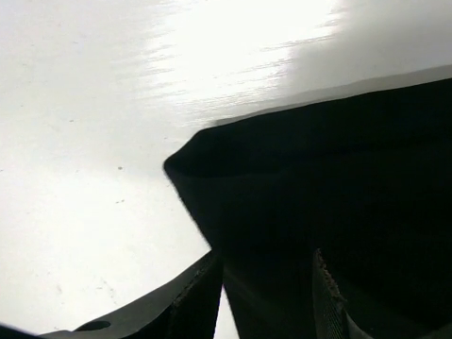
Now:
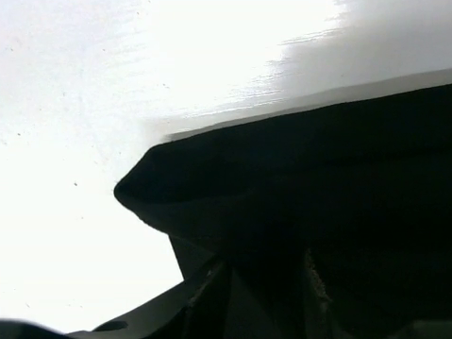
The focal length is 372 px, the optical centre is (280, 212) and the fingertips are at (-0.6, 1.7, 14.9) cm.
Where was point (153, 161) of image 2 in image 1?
[199, 142]
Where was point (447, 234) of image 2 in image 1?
out of view
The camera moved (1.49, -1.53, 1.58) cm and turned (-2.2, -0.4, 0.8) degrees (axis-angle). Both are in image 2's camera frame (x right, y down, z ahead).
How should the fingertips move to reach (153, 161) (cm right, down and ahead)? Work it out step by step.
In image 1: (199, 142)
Lens distortion: small
Corrected for the turn = (199, 142) rotated by (2.2, 0.4, -0.8) degrees = (200, 128)
Parallax in x = 200 - 153 = 47 px
Pixels from centre = 200 - 280 = -80 px
Depth = (focal length * move right - pixels from centre * move ahead) / parallax = (372 * 1.49 - (-80) * 1.58) / 47 = (554.28 - (-126.4)) / 47 = 680.68 / 47 = 14.5 cm
Right of the camera = (x - centre x) * depth / focal length = (153 - 280) * 14.5 / 372 = -5.0 cm
Down from the camera = (y - centre y) * depth / focal length = (161 - 212) * 14.5 / 372 = -2.0 cm
Offset = (right, down, depth) - fingertips = (-5.0, -2.0, 14.5) - (-0.6, 1.7, 14.9) = (-4.4, -3.7, -0.4) cm
Would closing now pinch that exact spot? no
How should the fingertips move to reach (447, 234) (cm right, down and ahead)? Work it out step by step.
In image 1: out of view, so can't triangulate
Estimated depth ≈ 14.0 cm
Right of the camera = (x - centre x) * depth / focal length = (447 - 280) * 14.0 / 372 = 6.3 cm
Down from the camera = (y - centre y) * depth / focal length = (234 - 212) * 14.0 / 372 = 0.8 cm
Offset = (right, down, depth) - fingertips = (6.3, 0.8, 14.0) - (-0.6, 1.7, 14.9) = (6.9, -0.9, -0.9) cm
Would closing now pinch that exact spot? no
